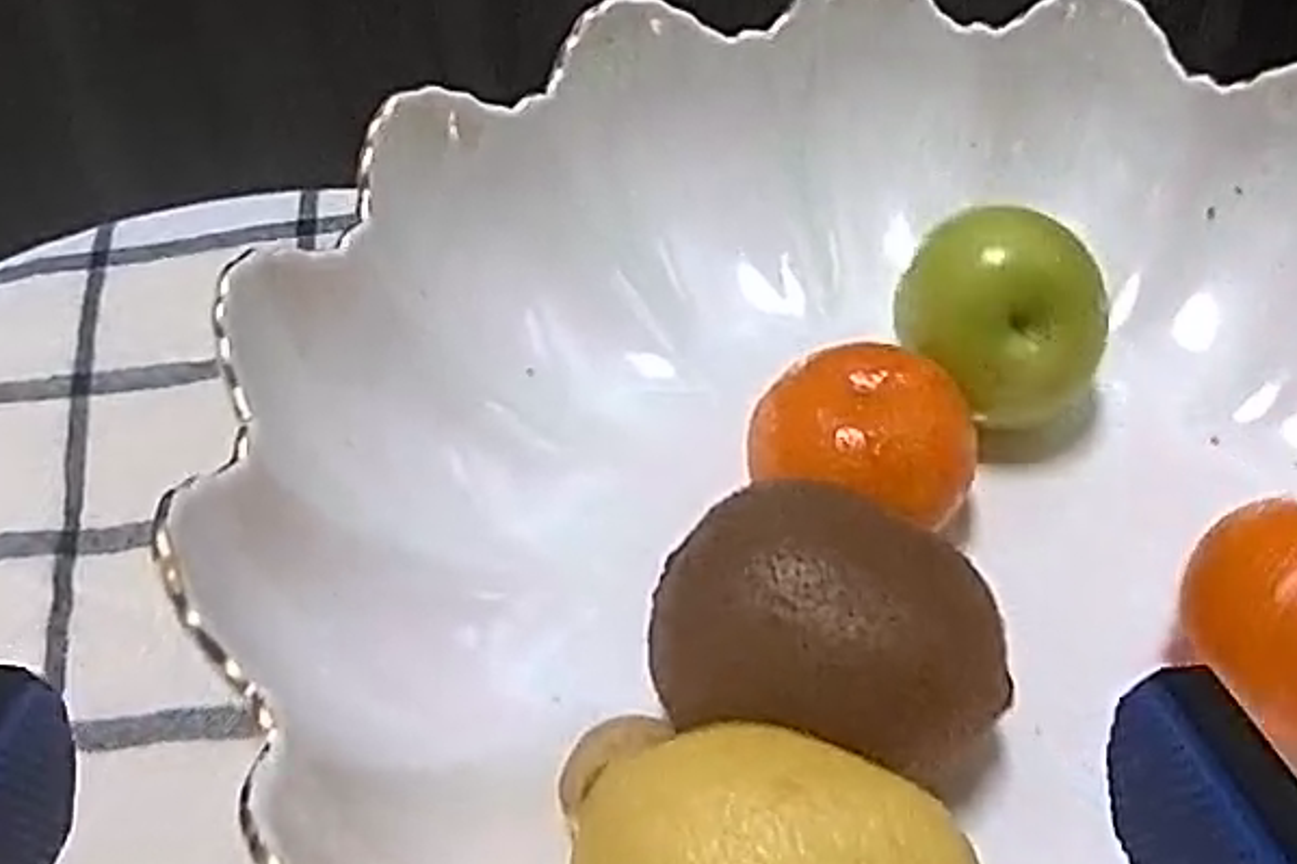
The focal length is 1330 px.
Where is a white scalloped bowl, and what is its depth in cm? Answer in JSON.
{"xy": [492, 403], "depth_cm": 29.2}
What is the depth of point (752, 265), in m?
0.328
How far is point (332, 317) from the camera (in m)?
0.270
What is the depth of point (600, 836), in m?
0.180
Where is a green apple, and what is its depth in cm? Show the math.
Location: (997, 295)
Edges: (934, 230), (1084, 389)
Size in the image = sqrt((1084 - 934)^2 + (389 - 230)^2) = 219 px
True size ≈ 4.9 cm
Depth = focal length * true size / size in the image = 1330 * 4.9 / 219 = 29.8 cm
